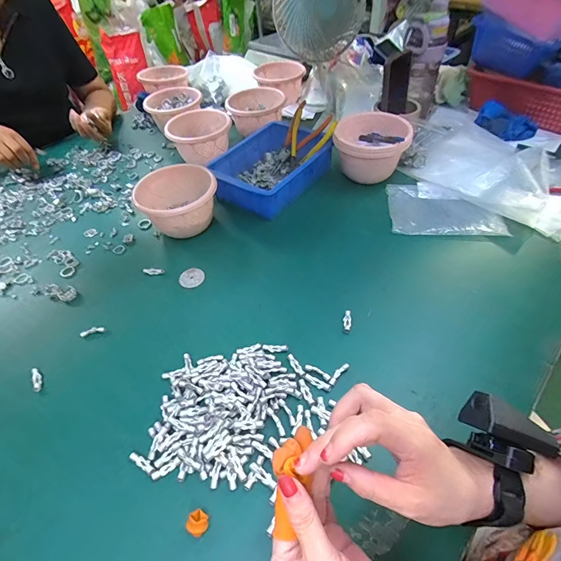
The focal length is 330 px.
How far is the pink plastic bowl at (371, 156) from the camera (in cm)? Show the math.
Opposite edges: (332, 138), (413, 138)
True size ≈ 16.8 cm
Size in pixels = 413 − 332 = 81 px
Depth = focal length × true size ÷ size in pixels = 330 × 16.8 ÷ 81 = 68.4 cm
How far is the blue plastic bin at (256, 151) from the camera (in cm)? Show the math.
Opposite edges: (246, 209), (332, 138)
True size ≈ 23.9 cm
Size in pixels = √((332 − 246)² + (209 − 138)²) = 112 px
Depth = focal length × true size ÷ size in pixels = 330 × 23.9 ÷ 112 = 70.4 cm
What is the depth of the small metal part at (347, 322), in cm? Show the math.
Opposite edges: (347, 309), (347, 334)
True size ≈ 3.5 cm
Size in pixels = 334 − 309 = 25 px
Depth = focal length × true size ÷ size in pixels = 330 × 3.5 ÷ 25 = 46.2 cm
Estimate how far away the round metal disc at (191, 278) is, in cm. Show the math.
Opposite edges: (178, 278), (205, 278)
True size ≈ 4.6 cm
Size in pixels = 205 − 178 = 27 px
Depth = focal length × true size ÷ size in pixels = 330 × 4.6 ÷ 27 = 56.2 cm
